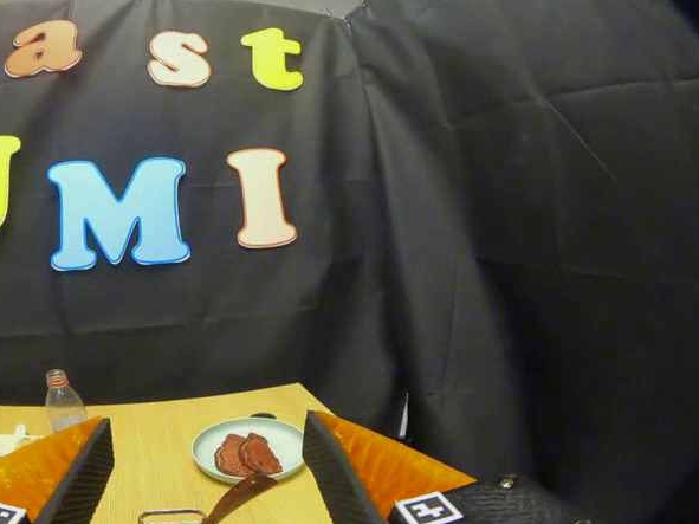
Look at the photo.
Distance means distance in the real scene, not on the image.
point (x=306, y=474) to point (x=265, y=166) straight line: 34.0 inches.
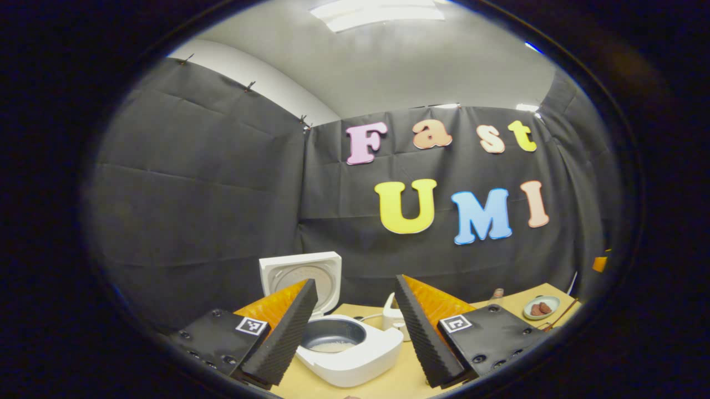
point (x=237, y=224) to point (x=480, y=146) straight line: 56.1 inches.
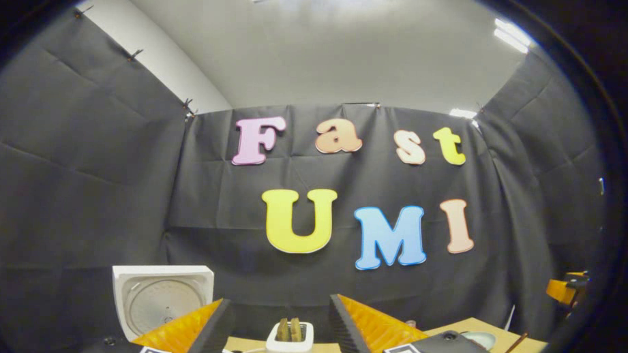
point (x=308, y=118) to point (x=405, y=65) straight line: 72.2 inches.
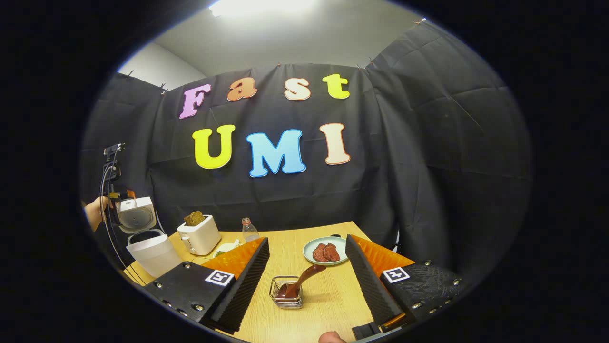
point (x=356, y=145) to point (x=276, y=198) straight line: 26.0 inches.
